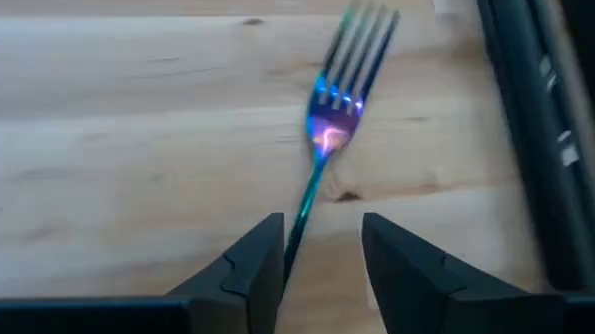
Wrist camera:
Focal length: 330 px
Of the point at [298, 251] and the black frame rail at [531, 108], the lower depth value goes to the point at [298, 251].
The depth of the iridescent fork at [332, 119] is 14.6 centimeters.
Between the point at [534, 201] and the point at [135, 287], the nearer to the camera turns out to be the point at [135, 287].
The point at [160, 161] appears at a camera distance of 13.0 centimeters.
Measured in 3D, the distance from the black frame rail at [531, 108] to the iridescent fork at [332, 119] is 10.2 centimeters.
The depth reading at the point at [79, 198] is 12.2 centimeters.
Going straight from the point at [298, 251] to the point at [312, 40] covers 9.7 centimeters.
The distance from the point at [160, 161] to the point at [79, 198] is 3.2 centimeters.
